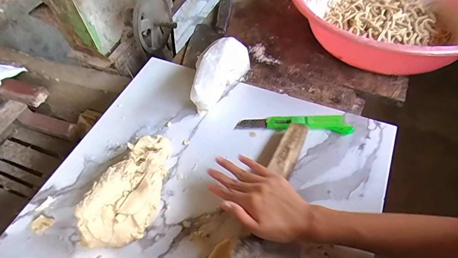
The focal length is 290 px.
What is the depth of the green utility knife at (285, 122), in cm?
50.1
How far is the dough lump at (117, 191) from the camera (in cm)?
42.5
